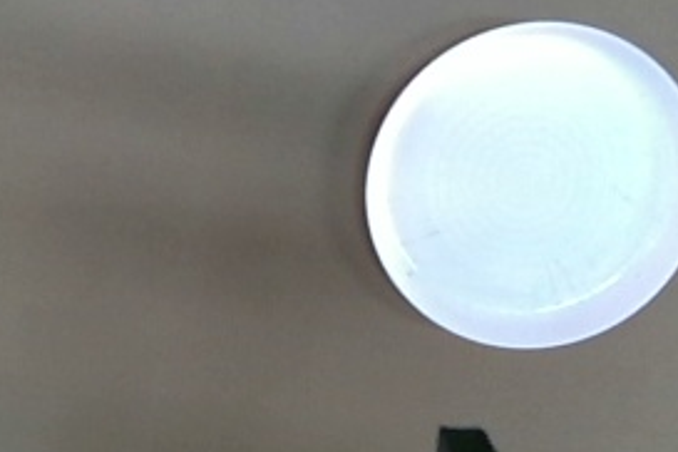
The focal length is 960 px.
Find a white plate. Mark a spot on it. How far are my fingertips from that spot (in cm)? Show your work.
Where the fingertips would meet: at (163, 450), depth: about 16.4 cm
White plate: at (537, 185), depth: about 53.7 cm
Ahead = object depth - fingertip depth = 53.7 - 16.4 = 37.3 cm
Right of the fingertips: about 18.4 cm
Down from the fingertips: about -1.3 cm
Distance = sqrt(ahead^2 + right^2 + down^2) = sqrt(37.3^2 + 18.4^2 + (-1.3)^2) = 41.6 cm
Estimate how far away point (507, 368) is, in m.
0.561
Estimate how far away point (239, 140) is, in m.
0.537
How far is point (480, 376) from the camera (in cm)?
56.2
